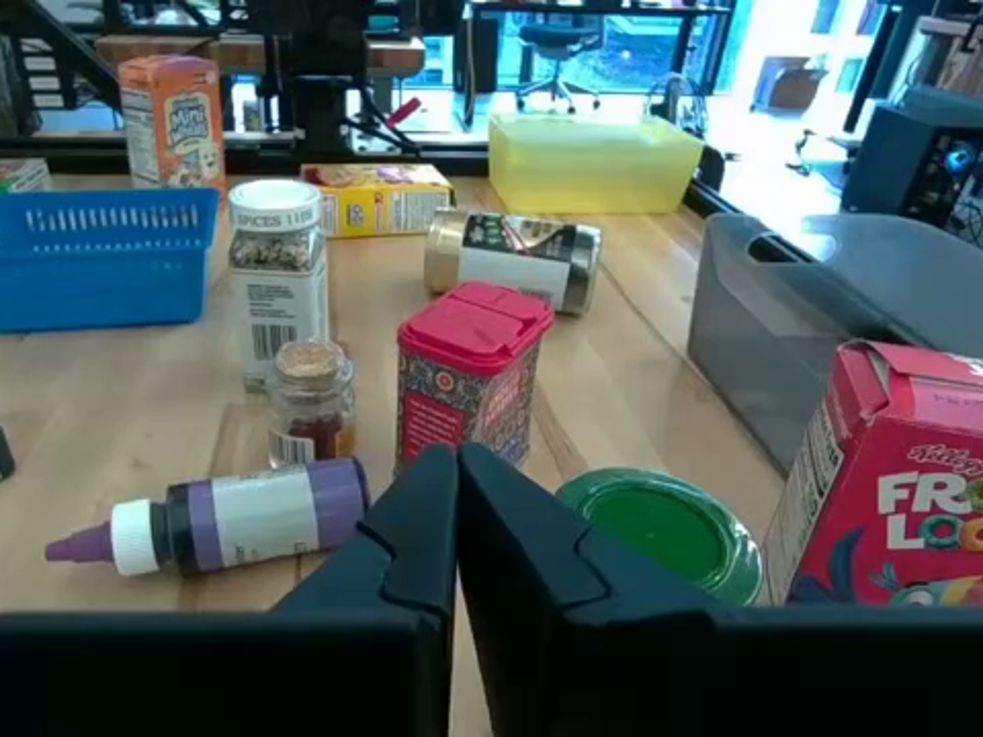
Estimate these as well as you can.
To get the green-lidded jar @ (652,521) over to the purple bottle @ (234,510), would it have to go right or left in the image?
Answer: Left
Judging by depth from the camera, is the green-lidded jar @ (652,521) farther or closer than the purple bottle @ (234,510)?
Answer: Closer
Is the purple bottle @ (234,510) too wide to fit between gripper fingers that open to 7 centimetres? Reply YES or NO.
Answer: NO
